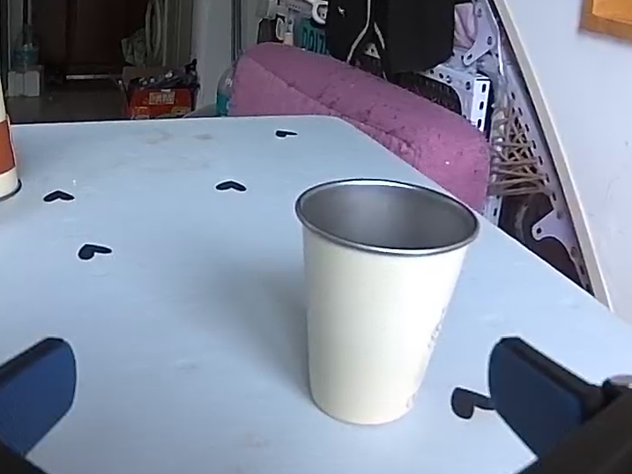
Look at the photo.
Input: the depth at the pink chair?
[A] 19.5 in [B] 64.1 in [C] 35.3 in
Output: C
Input: will need to grip the cream metal cup, how wide is it
[A] 2.6 in [B] 4.8 in
Output: A
Input: What's the depth to the cream metal cup?
[A] 10.6 in [B] 49.4 in [C] 22.9 in
Output: A
